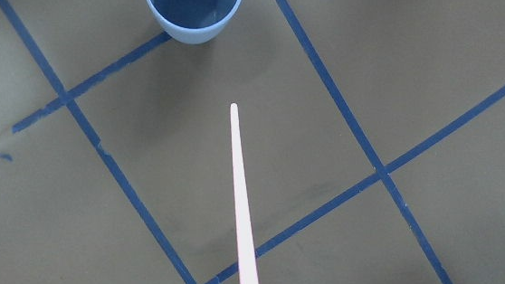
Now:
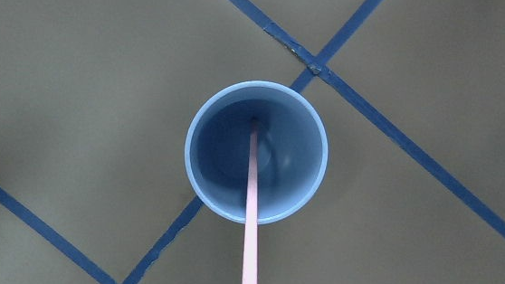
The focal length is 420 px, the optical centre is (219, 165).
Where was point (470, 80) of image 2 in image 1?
[372, 24]
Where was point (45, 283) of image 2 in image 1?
[5, 72]
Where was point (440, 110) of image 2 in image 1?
[344, 39]
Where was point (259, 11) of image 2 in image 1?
out of view
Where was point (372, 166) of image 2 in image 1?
[283, 64]
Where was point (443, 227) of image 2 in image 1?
[321, 127]
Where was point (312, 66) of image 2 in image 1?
out of view
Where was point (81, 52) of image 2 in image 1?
out of view
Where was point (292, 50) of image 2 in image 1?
out of view
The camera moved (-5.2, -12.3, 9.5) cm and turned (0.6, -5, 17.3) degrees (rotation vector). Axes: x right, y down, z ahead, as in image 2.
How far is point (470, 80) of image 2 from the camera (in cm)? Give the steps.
Match in image 1: (372, 24)
Lens distortion: small
Corrected for the turn = (372, 24) rotated by (-0.6, 5, -17.3) degrees = (363, -21)
Shift in x = 363 - 470 = -107 px
Pixels from centre = 363 - 219 = 144 px
Depth = (focal length * move right - pixels from centre * move ahead) / shift = (420 * (-5.2) - 144 * 9.5) / (-107) = (-2184 - 1368) / (-107) = -3552 / (-107) = 33.2 cm
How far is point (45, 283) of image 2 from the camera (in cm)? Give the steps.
Match in image 1: (5, 72)
Lens distortion: small
Corrected for the turn = (5, 72) rotated by (-0.6, 5, -17.3) degrees = (33, 140)
Shift in y = 140 - 283 = -143 px
Pixels from centre = 140 - 165 = -25 px
Depth = (focal length * move down - pixels from centre * move ahead) / shift = (420 * (-12.3) - (-25) * 9.5) / (-143) = (-5166 - (-237.5)) / (-143) = -4928.5 / (-143) = 34.5 cm
